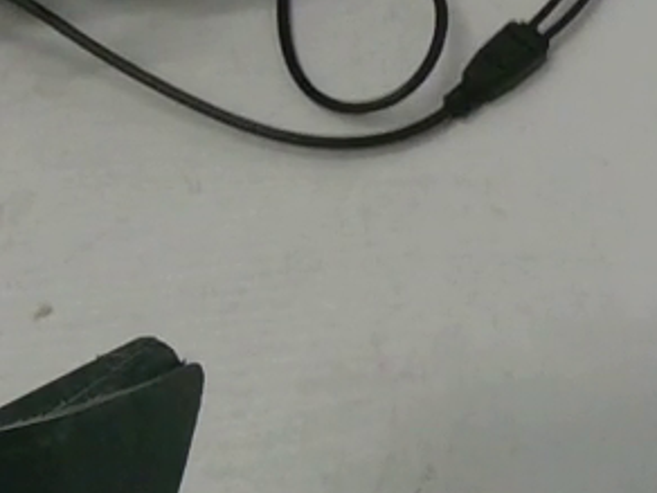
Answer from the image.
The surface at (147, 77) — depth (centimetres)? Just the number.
27.7
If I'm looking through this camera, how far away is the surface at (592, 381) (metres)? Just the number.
0.226
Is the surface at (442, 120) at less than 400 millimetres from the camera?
yep
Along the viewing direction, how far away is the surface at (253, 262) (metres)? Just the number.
0.257
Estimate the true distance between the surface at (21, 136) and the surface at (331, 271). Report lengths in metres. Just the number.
0.100
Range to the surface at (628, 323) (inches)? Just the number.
9.1
